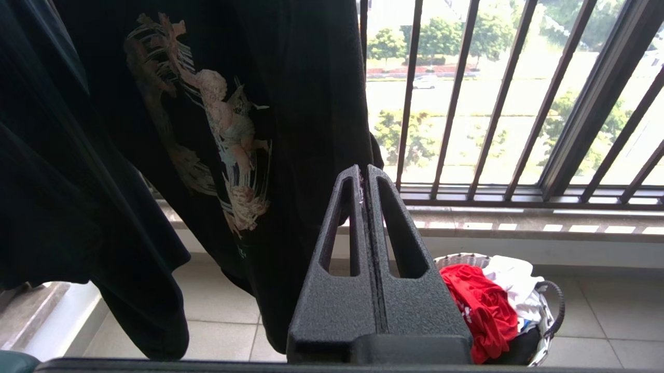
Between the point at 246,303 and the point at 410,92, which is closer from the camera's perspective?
the point at 410,92

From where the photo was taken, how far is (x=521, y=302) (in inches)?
33.13

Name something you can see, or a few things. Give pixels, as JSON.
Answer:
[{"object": "hanging black t-shirt", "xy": [218, 113]}]

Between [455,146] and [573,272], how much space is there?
27.92 inches

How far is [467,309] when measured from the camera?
0.749 metres

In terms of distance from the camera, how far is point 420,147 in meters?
1.073

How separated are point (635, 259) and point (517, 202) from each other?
1.578 ft

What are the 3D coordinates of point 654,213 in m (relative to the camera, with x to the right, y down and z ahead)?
(1.076, 0.088, 1.111)

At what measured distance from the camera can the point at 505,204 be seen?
3.714ft

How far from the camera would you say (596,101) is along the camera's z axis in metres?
0.901

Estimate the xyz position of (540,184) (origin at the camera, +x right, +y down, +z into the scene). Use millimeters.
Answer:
(731, -9, 1166)

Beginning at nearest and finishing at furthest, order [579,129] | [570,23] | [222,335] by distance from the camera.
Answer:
[570,23]
[579,129]
[222,335]

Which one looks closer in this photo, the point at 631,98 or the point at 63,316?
the point at 631,98

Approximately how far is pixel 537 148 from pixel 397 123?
0.467 metres

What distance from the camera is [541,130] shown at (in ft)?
3.317

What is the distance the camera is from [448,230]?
1.130 metres

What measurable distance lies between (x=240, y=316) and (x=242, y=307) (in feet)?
0.109

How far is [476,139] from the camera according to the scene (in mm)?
1035
